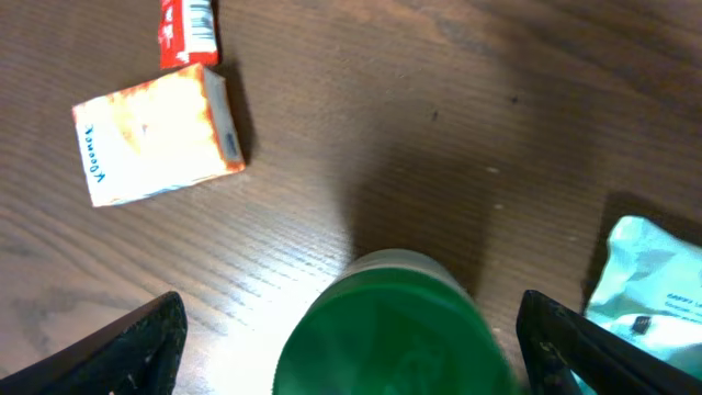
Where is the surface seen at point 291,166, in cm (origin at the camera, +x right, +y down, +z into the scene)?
(-3.0, -1.6, 18.7)

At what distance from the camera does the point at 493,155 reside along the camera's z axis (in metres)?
0.17

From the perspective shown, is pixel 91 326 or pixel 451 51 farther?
pixel 91 326

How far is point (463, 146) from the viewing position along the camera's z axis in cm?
17.4

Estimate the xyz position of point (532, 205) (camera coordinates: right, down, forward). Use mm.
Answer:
(88, 5, 168)

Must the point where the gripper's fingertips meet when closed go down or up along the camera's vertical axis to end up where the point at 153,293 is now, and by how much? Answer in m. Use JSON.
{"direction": "down", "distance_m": 0.019}

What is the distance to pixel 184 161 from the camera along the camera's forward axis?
16.3 centimetres

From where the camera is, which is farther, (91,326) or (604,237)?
(91,326)

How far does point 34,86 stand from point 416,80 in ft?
0.74

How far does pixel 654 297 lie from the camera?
0.462 feet

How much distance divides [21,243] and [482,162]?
0.27m

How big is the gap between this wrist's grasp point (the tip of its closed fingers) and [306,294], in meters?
0.09

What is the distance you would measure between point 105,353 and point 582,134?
19.5 cm

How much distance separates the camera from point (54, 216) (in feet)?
0.68

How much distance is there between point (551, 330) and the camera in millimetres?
71

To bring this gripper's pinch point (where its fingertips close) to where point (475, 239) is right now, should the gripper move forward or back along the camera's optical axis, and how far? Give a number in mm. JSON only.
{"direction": "forward", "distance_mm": 76}

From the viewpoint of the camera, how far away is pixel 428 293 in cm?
9.2

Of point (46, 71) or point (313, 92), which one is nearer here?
point (313, 92)

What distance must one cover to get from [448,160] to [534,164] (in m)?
0.04

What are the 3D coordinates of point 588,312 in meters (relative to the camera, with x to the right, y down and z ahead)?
(0.104, 0.050, 0.153)

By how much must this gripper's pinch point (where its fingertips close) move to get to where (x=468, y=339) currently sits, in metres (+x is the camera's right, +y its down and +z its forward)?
(0.031, 0.001, -0.006)

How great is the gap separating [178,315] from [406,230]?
0.11 m

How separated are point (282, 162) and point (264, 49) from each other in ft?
0.21

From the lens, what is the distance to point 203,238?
0.631ft

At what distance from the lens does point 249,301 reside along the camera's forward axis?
7.35 inches
